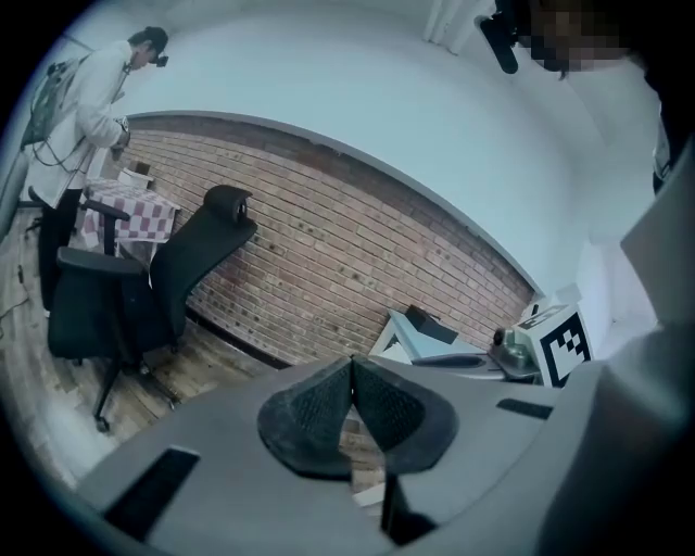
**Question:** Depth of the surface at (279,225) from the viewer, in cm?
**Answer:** 86.8 centimeters

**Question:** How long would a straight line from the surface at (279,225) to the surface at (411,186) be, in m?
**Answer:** 0.753 meters

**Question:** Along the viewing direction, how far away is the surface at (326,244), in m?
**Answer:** 0.896 meters

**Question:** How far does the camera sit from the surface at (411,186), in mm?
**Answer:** 786 millimeters

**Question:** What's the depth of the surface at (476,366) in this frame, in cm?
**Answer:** 13.0 centimeters

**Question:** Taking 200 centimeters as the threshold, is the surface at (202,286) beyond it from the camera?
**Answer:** no

